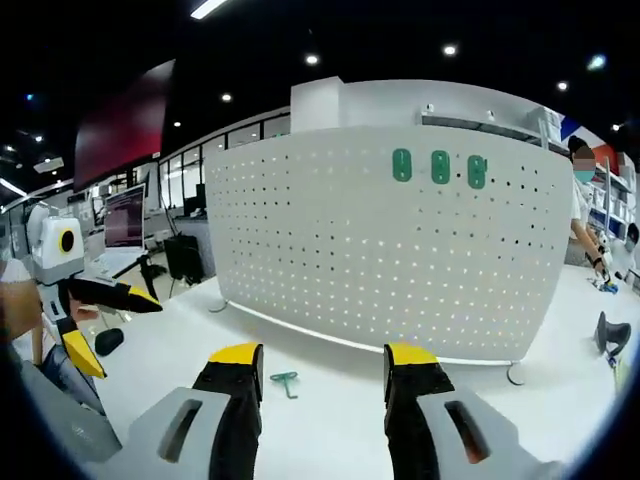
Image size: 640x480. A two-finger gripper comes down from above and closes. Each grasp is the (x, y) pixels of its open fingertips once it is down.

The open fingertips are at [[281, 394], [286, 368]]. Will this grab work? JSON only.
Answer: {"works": true}

